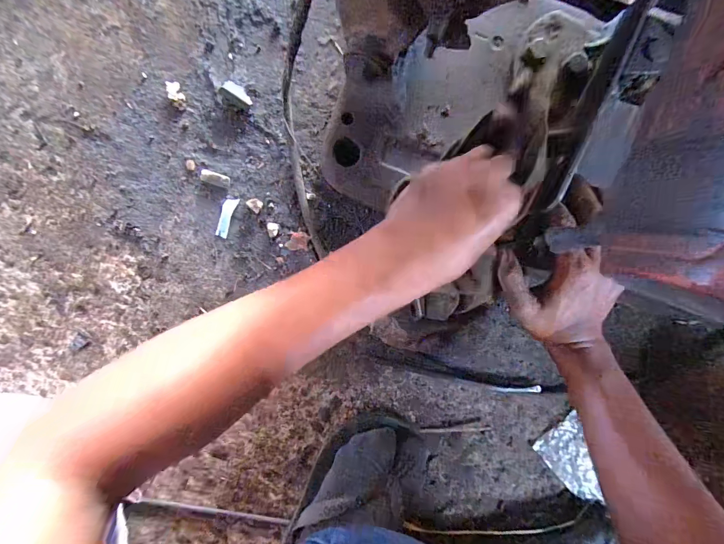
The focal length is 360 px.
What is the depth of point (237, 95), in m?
0.384
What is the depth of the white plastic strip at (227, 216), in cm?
40.7
